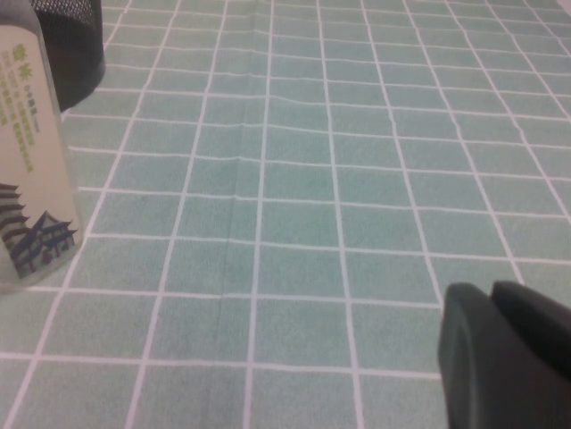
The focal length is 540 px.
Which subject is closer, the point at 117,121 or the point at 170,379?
the point at 170,379

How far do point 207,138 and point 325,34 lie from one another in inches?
8.68

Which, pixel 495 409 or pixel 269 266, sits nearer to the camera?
pixel 495 409

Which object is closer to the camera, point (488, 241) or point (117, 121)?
point (488, 241)

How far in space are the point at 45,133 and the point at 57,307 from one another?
88mm

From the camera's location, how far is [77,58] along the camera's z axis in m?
0.404

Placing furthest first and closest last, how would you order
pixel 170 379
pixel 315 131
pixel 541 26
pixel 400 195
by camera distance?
pixel 541 26 > pixel 315 131 > pixel 400 195 > pixel 170 379

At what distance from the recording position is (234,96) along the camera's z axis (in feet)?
1.452

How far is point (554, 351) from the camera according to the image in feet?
0.298

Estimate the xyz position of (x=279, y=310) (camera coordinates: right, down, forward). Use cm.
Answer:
(-0.2, 4.4, 28.5)

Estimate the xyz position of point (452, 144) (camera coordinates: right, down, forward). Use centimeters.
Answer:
(13.0, -6.3, 41.7)

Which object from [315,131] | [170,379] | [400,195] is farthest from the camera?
[315,131]

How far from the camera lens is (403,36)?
55.9 cm

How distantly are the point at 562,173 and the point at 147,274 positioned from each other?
0.303m

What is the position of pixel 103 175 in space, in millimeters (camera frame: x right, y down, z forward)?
(-117, -33, 355)

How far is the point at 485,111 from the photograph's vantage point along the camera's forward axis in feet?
1.505

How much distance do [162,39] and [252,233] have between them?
10.77 inches

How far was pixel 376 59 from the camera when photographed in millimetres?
515

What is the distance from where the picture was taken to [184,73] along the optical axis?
18.29 inches

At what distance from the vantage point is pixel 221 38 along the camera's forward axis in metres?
0.521

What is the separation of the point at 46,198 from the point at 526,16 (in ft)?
1.907

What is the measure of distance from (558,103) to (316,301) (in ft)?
1.069

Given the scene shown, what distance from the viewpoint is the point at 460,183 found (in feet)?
1.248
